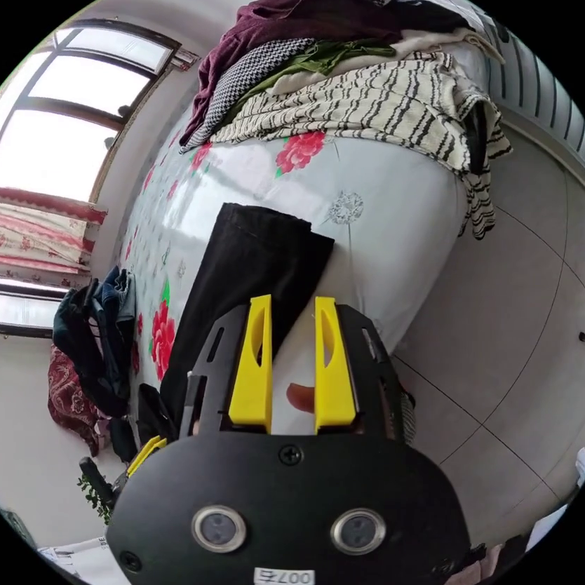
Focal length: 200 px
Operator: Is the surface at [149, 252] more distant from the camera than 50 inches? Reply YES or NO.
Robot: NO
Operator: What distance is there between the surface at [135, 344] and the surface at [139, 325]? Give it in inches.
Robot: roughly 4.6 inches
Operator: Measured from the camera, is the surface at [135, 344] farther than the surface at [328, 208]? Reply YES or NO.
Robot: YES
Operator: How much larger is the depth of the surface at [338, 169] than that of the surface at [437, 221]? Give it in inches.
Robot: My estimate is 2.0 inches.
